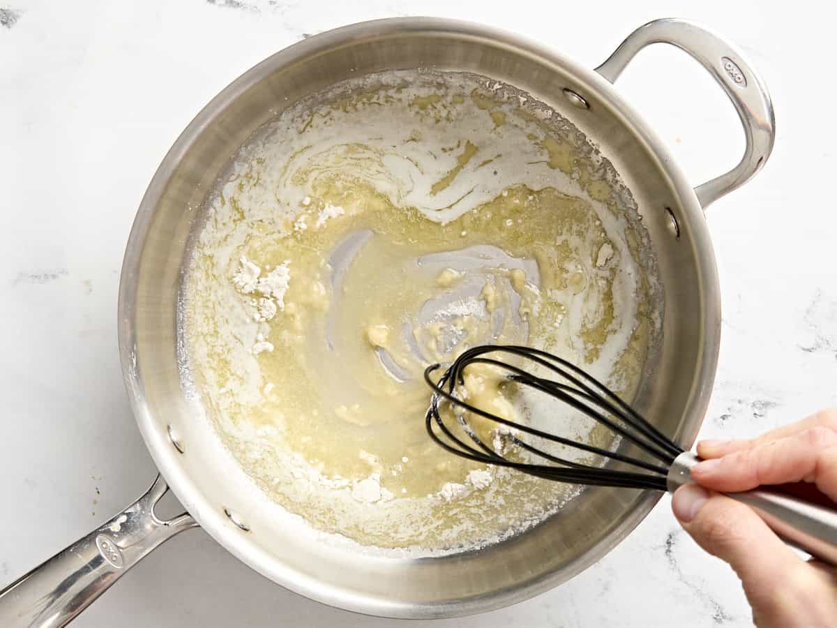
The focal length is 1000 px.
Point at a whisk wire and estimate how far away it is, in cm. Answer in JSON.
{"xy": [565, 393], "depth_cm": 51.2}
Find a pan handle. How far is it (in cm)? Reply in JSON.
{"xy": [727, 77], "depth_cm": 44.6}
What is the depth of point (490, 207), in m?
0.540
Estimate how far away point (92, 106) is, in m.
0.516
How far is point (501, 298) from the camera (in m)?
0.544
